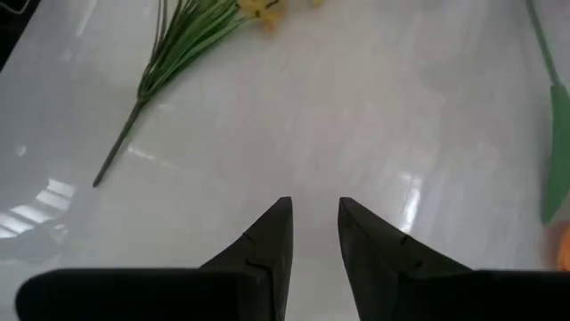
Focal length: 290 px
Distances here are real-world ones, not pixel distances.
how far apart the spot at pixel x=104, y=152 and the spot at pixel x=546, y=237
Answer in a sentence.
distance from the spot at pixel x=104, y=152 to the spot at pixel x=546, y=237 is roughly 38 cm

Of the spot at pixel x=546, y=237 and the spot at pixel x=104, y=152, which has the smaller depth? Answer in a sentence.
When the spot at pixel x=546, y=237 and the spot at pixel x=104, y=152 are compared by distance to the camera, the closer is the spot at pixel x=546, y=237.

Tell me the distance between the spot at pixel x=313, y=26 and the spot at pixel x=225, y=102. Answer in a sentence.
The distance of the spot at pixel x=313, y=26 from the spot at pixel x=225, y=102 is about 11 cm.

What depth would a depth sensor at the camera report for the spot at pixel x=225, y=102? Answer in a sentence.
From where the picture was taken, the spot at pixel x=225, y=102 is about 27 cm away.

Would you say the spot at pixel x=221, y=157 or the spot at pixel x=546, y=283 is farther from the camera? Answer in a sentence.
Between the spot at pixel x=221, y=157 and the spot at pixel x=546, y=283, the greater distance from the camera belongs to the spot at pixel x=221, y=157.

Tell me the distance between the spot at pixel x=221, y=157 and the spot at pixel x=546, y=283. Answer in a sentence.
A straight line from the spot at pixel x=221, y=157 to the spot at pixel x=546, y=283 would be 24 cm long.

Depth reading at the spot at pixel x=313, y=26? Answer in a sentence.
From where the picture was taken, the spot at pixel x=313, y=26 is about 27 cm away.

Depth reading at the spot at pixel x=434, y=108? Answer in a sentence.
In this image, the depth of the spot at pixel x=434, y=108 is roughly 24 cm.

